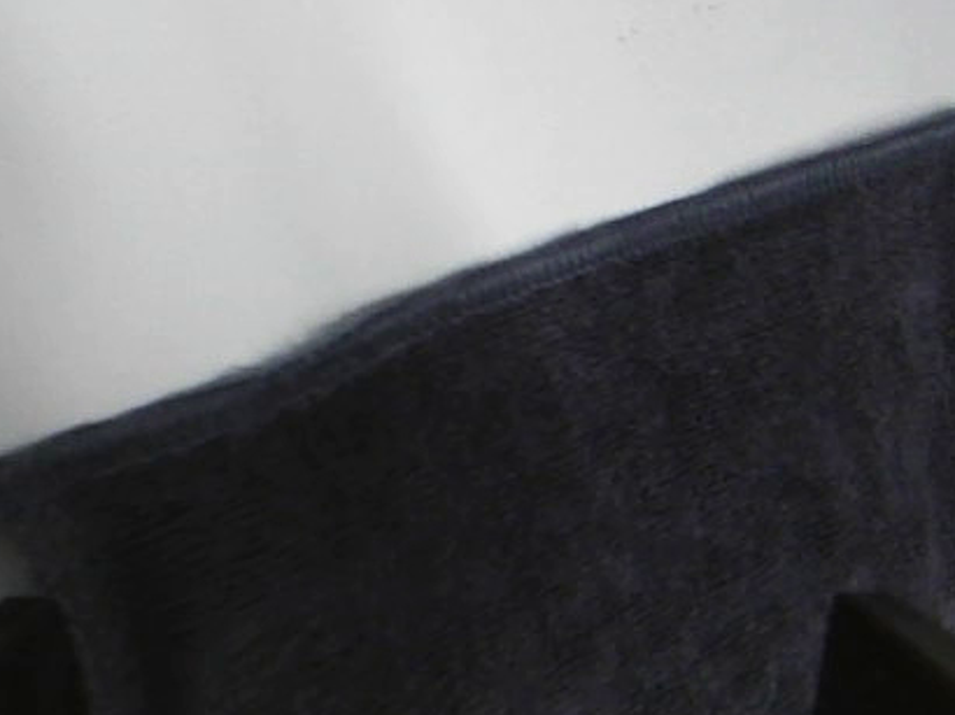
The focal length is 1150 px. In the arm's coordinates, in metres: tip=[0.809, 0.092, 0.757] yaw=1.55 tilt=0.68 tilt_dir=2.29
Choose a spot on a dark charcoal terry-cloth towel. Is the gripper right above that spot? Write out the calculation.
Dark charcoal terry-cloth towel: pixel (450, 597)
Going straight down, the gripper lands at: (320, 641)
Offset right in the picture ≈ 0.019 m
Offset up in the picture ≈ 0.005 m
Picture right, in the arm's axes = (cos(yaw), sin(yaw)) = (cos(1.55), sin(1.55)) = (0.021, 1.000)
Picture up, in the arm's axes = (-sin(yaw), cos(yaw)) = (-1.000, 0.021)
Move = offset right × picture right + offset up × picture up = 0.019 × (0.021, 1.000) + 0.005 × (-1.000, 0.021) = (-0.005, 0.019) m
Target = tip + move = (0.809, 0.092) + (-0.005, 0.019) = (0.804, 0.111) m
Distance to move = √((-0.005)² + 0.019²) = 0.01965 m
Lined up (within 0.02 m)? 0.01965 < 0.02, so yes
